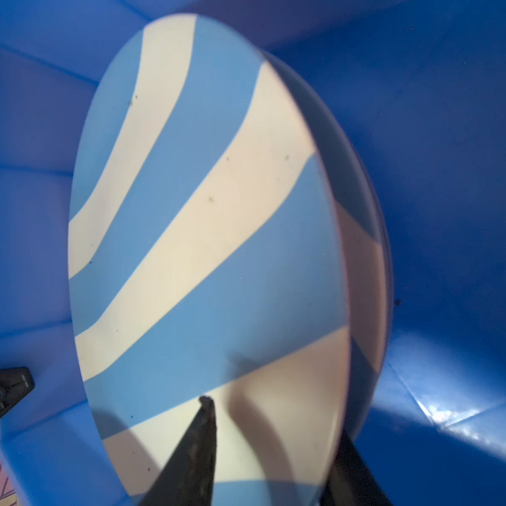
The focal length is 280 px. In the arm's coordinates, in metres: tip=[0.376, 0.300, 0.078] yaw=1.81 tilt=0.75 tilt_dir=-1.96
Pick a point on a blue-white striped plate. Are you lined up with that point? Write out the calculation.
Blue-white striped plate: pixel (203, 219)
Where the gripper would land if lowered straight down: (260, 413)
Offset right in the picture ≈ -0.026 m
Offset up in the picture ≈ 0.061 m
Picture right, in the arm's axes = (cos(yaw), sin(yaw)) = (cos(1.81), sin(1.81)) = (-0.237, 0.972)
Picture up, in the arm's axes = (-sin(yaw), cos(yaw)) = (-0.972, -0.237)
Move = offset right · picture right + offset up · picture up = -0.026 · (-0.237, 0.972) + 0.061 · (-0.972, -0.237) = (-0.053, -0.040) m
New position = tip + move = (0.376, 0.300) + (-0.053, -0.040) = (0.323, 0.260) m
Distance to move = √((-0.053)² + (-0.040)²) = 0.066 m
Lined up (within 0.02 m)? 0.066 ≥ 0.02, so no
